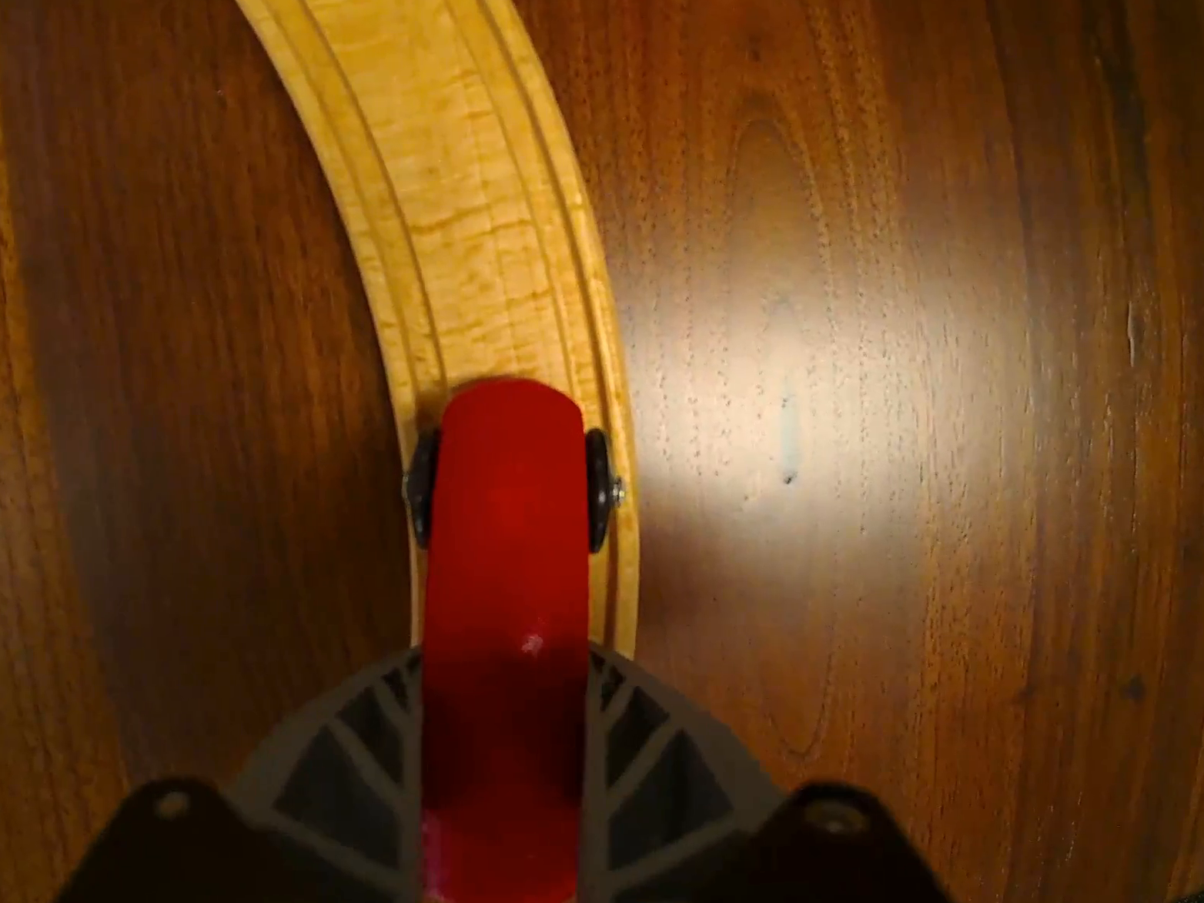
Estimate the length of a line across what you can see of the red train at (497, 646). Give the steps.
True span ≈ 2.4 cm
Edge pixels: (421, 649), (589, 643)
Span in pixels = √((589 - 421)² + (649 - 643)²) = 168 px
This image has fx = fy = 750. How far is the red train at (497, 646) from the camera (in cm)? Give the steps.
Distance = focal length · true span / span in pixels = 750 · 2.4 / 168 = 10.7 cm
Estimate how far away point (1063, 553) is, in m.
0.14
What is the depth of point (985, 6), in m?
0.13
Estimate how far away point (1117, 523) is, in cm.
13.9
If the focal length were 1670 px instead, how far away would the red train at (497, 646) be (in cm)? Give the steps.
Distance = focal length · true span / span in pixels = 1670 · 2.4 / 168 = 23.9 cm
